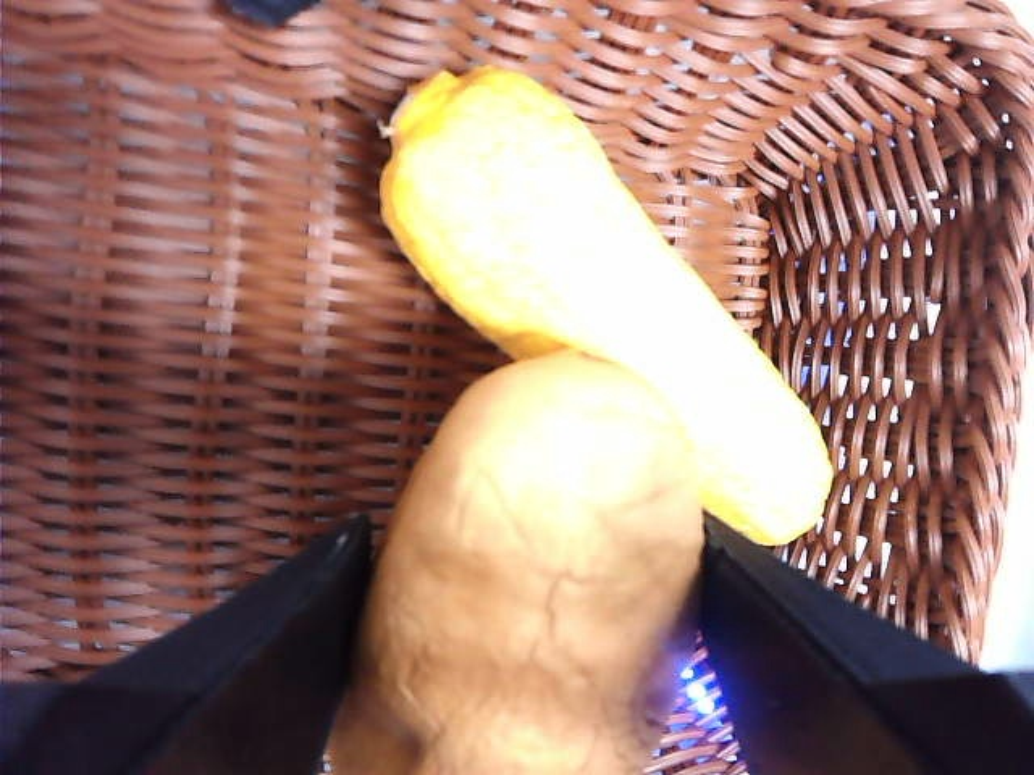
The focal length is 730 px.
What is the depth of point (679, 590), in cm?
11.8
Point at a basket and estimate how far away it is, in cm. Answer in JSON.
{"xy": [235, 370], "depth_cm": 18.0}
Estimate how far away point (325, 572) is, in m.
0.112
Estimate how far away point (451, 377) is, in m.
0.195
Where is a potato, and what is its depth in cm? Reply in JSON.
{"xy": [529, 606], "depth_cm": 10.8}
